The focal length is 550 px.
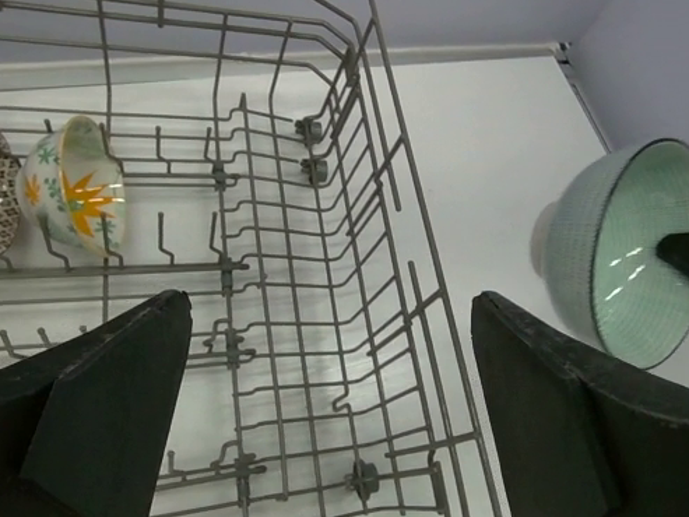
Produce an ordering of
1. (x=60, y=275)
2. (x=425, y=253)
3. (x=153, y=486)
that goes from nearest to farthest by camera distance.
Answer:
(x=153, y=486) < (x=60, y=275) < (x=425, y=253)

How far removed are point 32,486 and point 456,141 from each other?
0.70 m

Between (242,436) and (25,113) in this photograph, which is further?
(25,113)

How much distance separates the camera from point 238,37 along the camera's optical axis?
25.01 inches

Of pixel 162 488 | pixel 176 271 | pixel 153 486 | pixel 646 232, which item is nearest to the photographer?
pixel 153 486

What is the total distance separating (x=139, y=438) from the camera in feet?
0.37

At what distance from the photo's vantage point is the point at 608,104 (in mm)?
851

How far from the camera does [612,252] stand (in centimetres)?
30.1

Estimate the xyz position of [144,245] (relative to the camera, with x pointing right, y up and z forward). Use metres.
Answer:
(-0.191, 0.013, 0.525)

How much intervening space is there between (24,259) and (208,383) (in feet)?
0.64

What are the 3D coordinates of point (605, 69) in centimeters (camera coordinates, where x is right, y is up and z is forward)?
(41.3, 29.9, 84.2)

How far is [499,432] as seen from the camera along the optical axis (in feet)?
0.40

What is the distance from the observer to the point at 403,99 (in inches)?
28.38

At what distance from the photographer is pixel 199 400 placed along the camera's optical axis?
19.18 inches

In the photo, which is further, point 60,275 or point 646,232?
point 60,275

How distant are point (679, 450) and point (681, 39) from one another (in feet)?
2.81

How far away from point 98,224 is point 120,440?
1.441 feet

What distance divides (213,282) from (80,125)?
182mm

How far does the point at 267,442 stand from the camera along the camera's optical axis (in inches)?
19.33

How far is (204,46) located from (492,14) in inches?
15.71

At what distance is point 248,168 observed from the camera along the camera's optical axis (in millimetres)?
593

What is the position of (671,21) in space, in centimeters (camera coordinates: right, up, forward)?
(45.4, 32.8, 73.2)
